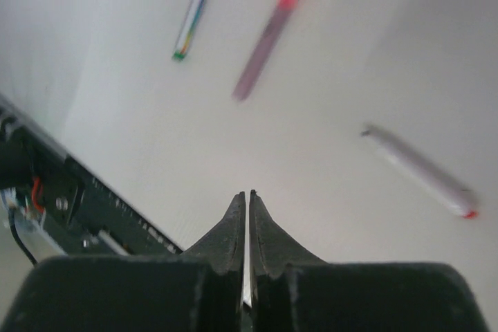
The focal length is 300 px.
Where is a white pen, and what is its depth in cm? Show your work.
Position in the image: (438, 183)
Edges: (366, 127), (477, 214)
Size in pixels = sqrt((477 - 366)**2 + (214 - 127)**2) = 141 px
True size ~ 8.9 cm
Distance from the camera = focal length * true size / size in pixels = 300 * 8.9 / 141 = 18.9 cm
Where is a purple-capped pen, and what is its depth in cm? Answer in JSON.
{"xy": [273, 24], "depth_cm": 22.7}
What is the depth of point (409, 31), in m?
0.191
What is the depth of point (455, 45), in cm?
18.2
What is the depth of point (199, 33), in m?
0.256
